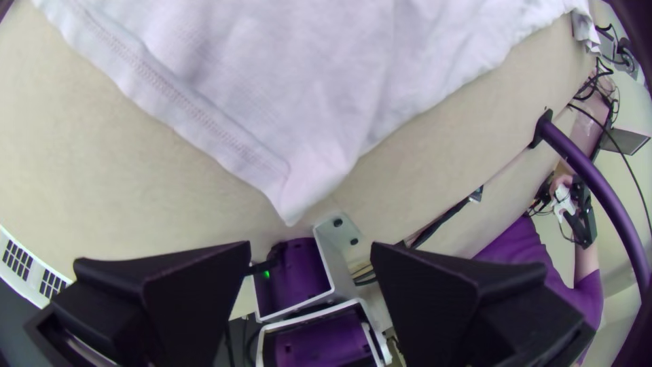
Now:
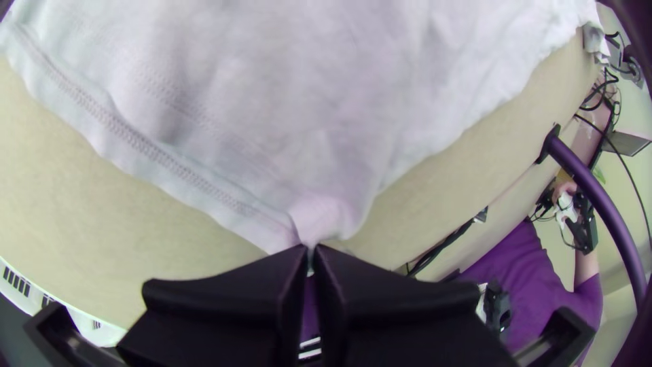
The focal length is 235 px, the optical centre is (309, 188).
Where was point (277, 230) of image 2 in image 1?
[275, 177]
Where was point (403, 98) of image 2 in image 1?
[387, 57]
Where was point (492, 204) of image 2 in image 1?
[487, 184]
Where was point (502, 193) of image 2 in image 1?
[497, 174]
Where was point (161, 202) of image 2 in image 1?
[172, 146]
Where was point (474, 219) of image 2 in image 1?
[469, 198]
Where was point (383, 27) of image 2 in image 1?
out of view
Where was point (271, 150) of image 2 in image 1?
[274, 97]
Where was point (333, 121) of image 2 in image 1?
[328, 74]
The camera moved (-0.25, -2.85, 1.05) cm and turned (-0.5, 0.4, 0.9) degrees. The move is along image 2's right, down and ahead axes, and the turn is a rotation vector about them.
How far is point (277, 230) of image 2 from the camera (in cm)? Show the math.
Same point in image 1: (275, 177)
Lens distortion: small
With the camera's turn undone = (275, 177) rotated by (0.5, -0.4, -0.9) degrees = (273, 175)
Disparity in y = 175 − 230 = -55 px
Pixels from centre = 175 − 188 = -13 px
Depth = (focal length × move down − pixels from centre × move ahead) ÷ disparity = (235 × (-2.85) − (-13) × 1.05) ÷ (-55) = (-669.75 − (-13.65)) ÷ (-55) = -656.1 ÷ (-55) = 11.9 cm
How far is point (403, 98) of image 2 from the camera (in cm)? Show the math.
Same point in image 1: (387, 57)
Lens distortion: too large to triangulate
Estimated depth ≈ 8.9 cm
